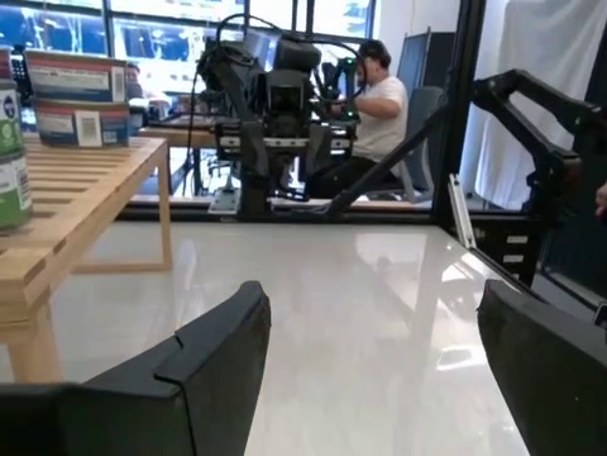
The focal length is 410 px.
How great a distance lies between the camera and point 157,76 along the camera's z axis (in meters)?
3.32

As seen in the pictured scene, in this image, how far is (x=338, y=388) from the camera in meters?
0.33

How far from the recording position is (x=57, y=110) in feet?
1.35

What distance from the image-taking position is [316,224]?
0.70 meters

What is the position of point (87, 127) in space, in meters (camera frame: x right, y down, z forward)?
(-0.216, -0.101, 0.428)

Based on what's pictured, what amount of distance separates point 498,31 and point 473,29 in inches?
95.41

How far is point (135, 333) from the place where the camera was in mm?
387

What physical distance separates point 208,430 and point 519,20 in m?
3.14

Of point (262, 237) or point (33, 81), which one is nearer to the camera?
point (33, 81)

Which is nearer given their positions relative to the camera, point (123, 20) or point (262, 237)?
point (262, 237)

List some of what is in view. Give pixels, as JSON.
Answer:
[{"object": "person", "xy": [376, 89]}]

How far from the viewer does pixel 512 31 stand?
2.57m

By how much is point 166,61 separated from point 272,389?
3446mm

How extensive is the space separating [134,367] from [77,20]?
3.82 meters

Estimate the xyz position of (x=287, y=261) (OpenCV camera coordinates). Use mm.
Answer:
(-20, 46, 559)

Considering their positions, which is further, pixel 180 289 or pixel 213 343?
pixel 180 289

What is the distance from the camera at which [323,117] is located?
0.54 m

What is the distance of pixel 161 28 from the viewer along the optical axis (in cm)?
320.8
